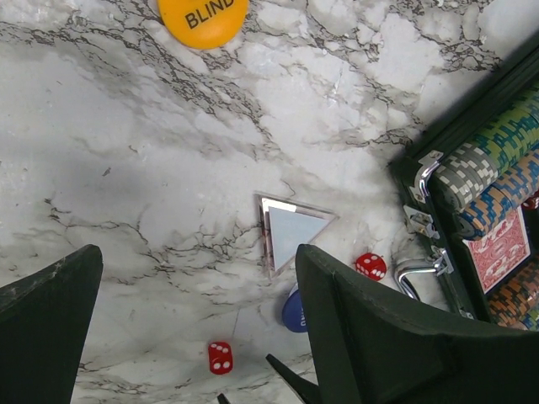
If the hand keeps moving straight where it points, how far until the fingertips are level with the orange button? (Unit: inches) A rough figure will do. Use a full sentence. Answer: Along the gripper's pointing direction, the orange button lies ahead of the fingertips by 5 inches.
How far do I need to slide sideways to line up with the red-backed card deck? (Unit: inches) A rough figure will do. Use a full sentence. Answer: Centering the tool tip on the red-backed card deck calls for a sideways translation of 11 inches right.
What distance separates the red-backed card deck from the camera? (Unit: inches) A rough figure will do. Use a full sentence. Answer: Relative to the camera, the red-backed card deck sits at a depth of 13 inches.
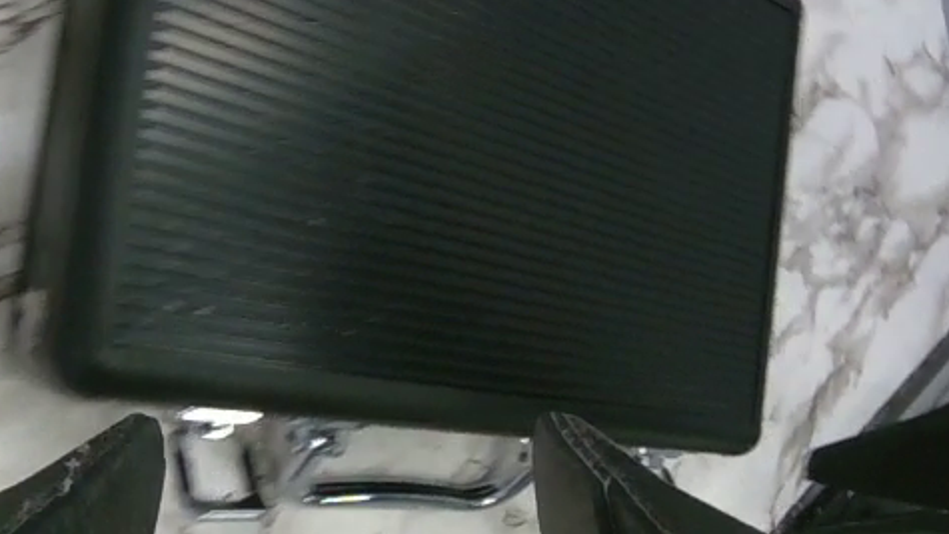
If the hand keeps moving straight where it points, how far until the fingertips are level with the black case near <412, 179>? (Unit: inches) A rough figure will do. Use a full sentence. Answer: Along the gripper's pointing direction, the black case lies ahead of the fingertips by 5 inches.
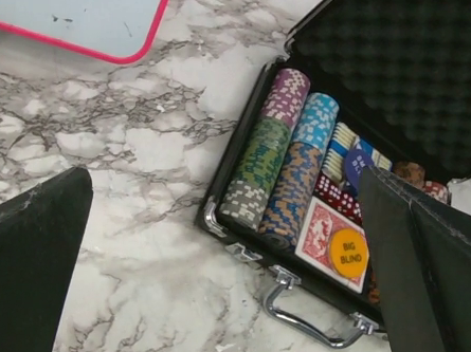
If the hand keeps moving straight where it points, how far until the fingertips are level with the black case near <460, 76>? (Unit: inches) A rough figure will do. Use a full sentence. Answer: Along the gripper's pointing direction, the black case near <460, 76> lies ahead of the fingertips by 10 inches.
